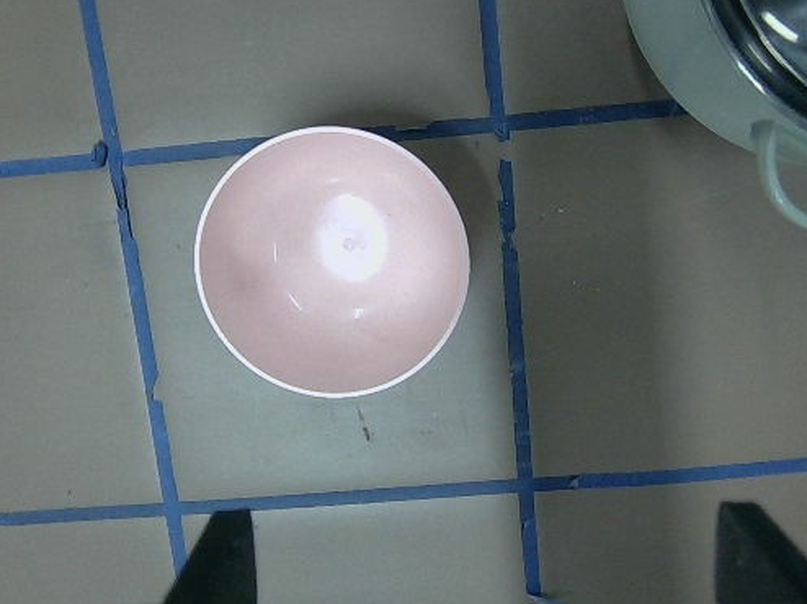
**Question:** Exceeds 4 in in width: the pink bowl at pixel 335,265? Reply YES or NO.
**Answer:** YES

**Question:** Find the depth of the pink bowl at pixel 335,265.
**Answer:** 18.5 in

